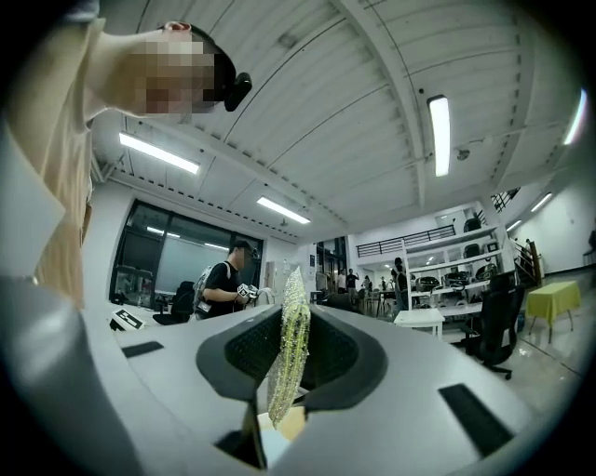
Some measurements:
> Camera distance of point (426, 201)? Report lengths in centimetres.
250.0
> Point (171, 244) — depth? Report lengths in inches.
108.8
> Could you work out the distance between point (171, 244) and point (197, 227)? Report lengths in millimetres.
826
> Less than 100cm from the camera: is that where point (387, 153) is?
No
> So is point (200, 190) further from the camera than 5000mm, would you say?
No
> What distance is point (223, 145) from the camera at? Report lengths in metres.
1.603
